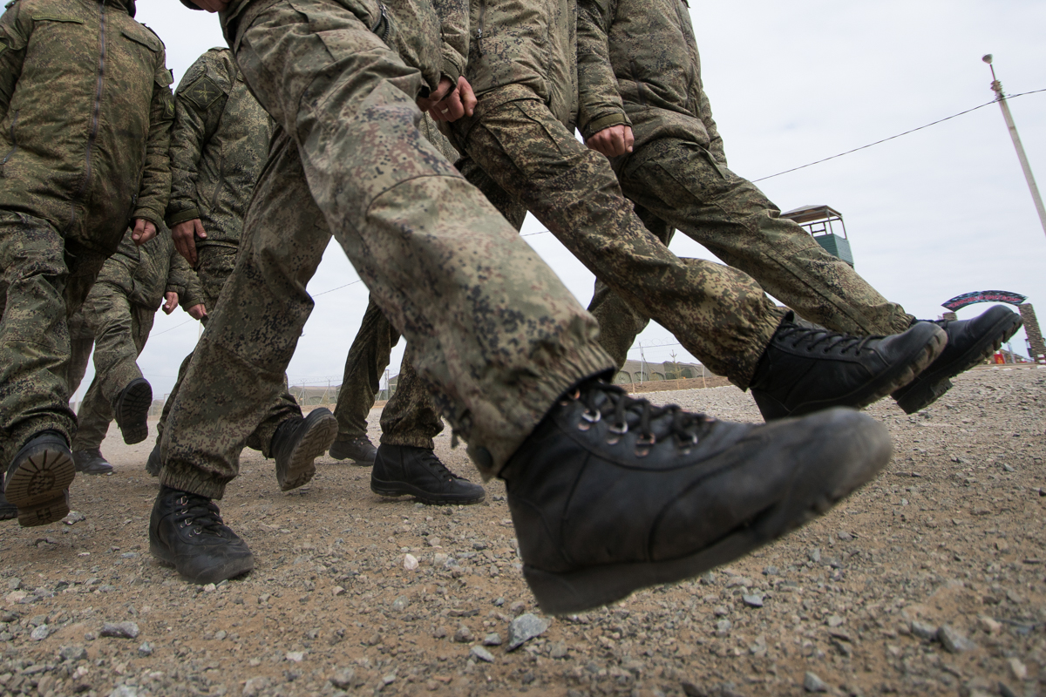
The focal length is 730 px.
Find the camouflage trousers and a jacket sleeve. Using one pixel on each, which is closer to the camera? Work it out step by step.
Camouflage trousers: at (618, 237), depth: about 110.6 cm
Jacket sleeve: at (157, 147), depth: about 165.9 cm
Comparison: 110.6 < 165.9
Closer: camouflage trousers
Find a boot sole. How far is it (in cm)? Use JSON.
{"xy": [774, 523], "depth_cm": 59.1}
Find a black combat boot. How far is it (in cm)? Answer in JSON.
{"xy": [668, 489], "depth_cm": 62.3}
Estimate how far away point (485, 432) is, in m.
0.66
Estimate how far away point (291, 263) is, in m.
1.06
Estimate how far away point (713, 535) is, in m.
0.60
